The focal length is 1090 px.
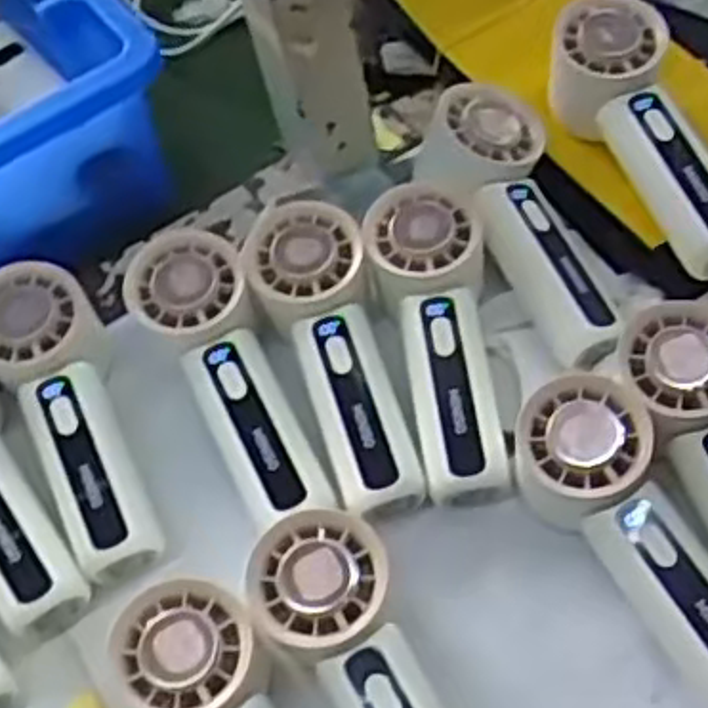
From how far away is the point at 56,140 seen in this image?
566 mm

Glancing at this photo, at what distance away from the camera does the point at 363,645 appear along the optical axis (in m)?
0.434

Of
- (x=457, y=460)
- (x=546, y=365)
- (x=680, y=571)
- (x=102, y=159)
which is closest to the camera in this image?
(x=680, y=571)

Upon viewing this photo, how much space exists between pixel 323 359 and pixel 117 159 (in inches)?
6.94

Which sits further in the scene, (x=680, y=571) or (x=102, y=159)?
(x=102, y=159)

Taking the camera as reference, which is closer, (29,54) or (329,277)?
(329,277)

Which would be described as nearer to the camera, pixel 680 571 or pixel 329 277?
pixel 680 571

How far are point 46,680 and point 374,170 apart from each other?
0.317 metres

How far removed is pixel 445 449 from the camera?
491 millimetres

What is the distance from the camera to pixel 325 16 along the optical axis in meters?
0.545

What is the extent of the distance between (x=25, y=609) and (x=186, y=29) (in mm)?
425

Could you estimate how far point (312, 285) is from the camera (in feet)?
1.742

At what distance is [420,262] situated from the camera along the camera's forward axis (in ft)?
1.746

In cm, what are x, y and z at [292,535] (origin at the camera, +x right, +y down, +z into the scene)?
(-2.5, 7.5, 45.0)

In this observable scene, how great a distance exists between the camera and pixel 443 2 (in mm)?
662

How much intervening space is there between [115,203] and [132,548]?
214mm

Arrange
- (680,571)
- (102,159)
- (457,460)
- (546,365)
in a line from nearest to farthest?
(680,571) → (457,460) → (546,365) → (102,159)

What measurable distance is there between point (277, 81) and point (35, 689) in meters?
0.323

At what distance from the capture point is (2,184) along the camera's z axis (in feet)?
1.880

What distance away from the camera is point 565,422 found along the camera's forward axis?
1.533 feet

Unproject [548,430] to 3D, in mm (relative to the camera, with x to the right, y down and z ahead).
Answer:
(85, 33, 467)

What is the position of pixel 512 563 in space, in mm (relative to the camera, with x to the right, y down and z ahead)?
(73, 96, 491)

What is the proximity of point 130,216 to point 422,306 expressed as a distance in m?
0.194
